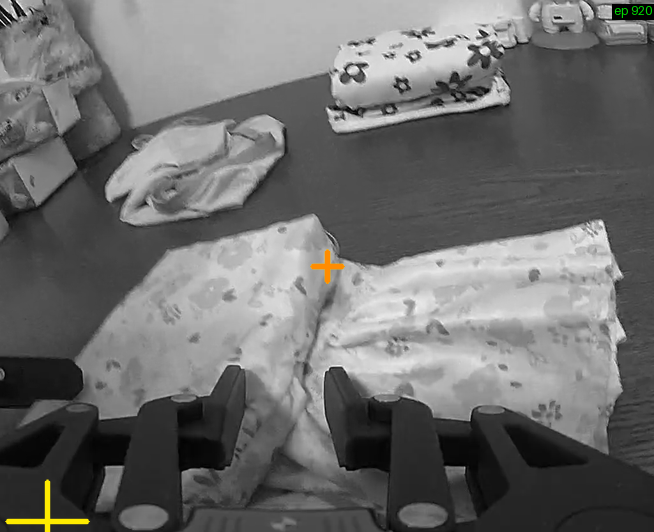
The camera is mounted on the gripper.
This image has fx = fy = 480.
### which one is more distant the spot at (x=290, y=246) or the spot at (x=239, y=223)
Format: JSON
{"estimate": "spot at (x=239, y=223)"}

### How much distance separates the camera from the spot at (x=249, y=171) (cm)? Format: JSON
{"estimate_cm": 36.3}

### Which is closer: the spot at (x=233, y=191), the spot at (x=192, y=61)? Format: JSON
{"estimate": "spot at (x=233, y=191)"}

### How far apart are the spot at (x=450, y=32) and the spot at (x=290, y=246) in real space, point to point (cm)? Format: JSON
{"estimate_cm": 30.8}

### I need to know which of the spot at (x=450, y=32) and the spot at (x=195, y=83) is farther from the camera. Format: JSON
{"estimate": "spot at (x=195, y=83)"}

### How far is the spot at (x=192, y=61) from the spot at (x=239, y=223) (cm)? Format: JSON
{"estimate_cm": 41.7}

